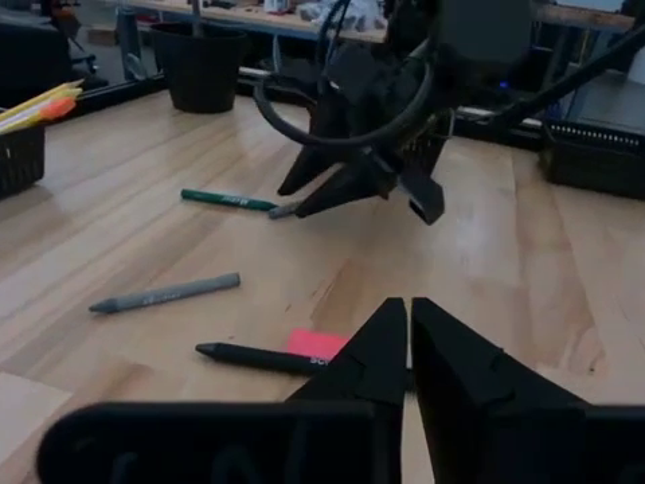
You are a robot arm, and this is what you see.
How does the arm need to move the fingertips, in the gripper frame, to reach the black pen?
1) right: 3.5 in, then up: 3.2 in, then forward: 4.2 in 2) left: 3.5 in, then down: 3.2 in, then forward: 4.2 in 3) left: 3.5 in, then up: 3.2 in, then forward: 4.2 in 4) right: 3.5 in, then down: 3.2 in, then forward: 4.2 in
2) left: 3.5 in, then down: 3.2 in, then forward: 4.2 in
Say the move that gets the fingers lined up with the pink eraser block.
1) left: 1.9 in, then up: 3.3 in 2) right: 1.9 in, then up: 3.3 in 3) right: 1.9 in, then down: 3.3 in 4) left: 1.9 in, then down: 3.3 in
4) left: 1.9 in, then down: 3.3 in
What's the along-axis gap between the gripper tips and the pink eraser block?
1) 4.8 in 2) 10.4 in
1) 4.8 in
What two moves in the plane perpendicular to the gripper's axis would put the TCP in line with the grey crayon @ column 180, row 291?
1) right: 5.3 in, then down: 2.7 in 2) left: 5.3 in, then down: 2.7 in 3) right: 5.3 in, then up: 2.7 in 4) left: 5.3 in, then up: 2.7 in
2) left: 5.3 in, then down: 2.7 in
